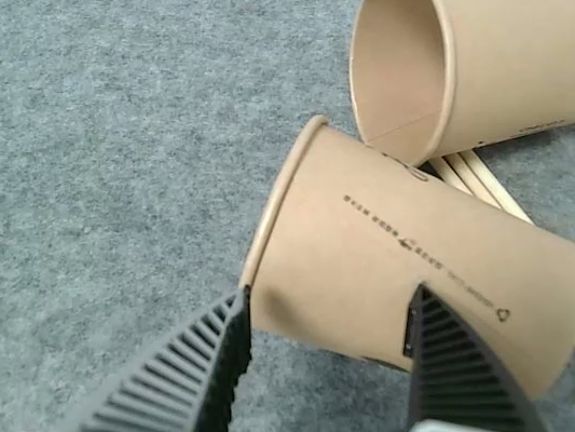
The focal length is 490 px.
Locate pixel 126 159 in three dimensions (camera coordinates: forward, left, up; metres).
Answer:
(0.217, 0.071, 0.025)

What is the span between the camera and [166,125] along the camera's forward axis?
0.741 feet

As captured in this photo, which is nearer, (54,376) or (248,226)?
(54,376)

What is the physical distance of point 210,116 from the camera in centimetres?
22.8

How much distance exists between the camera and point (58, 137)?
0.23 metres

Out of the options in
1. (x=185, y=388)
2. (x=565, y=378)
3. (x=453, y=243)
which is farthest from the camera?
(x=565, y=378)

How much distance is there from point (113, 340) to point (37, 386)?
29 mm

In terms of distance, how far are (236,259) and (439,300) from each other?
9.4 centimetres

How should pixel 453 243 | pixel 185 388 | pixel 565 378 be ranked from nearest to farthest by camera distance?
pixel 185 388
pixel 453 243
pixel 565 378

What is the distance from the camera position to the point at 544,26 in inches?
6.50

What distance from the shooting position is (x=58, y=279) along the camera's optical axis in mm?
189

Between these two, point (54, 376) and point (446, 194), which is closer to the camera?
point (446, 194)

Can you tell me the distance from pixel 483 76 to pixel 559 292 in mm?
72

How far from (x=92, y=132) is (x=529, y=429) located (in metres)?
0.21

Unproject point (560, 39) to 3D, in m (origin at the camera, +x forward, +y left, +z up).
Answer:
(0.168, -0.094, 0.061)

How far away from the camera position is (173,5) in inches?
10.60

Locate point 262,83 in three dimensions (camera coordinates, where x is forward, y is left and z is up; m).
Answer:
(0.237, 0.012, 0.064)

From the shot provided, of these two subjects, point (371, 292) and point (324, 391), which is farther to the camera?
point (324, 391)

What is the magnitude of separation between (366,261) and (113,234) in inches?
4.61

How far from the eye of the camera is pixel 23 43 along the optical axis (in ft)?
0.85

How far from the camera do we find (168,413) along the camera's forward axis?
8.4 cm

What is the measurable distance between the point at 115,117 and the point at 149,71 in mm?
32

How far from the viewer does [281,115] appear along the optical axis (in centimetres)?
22.6
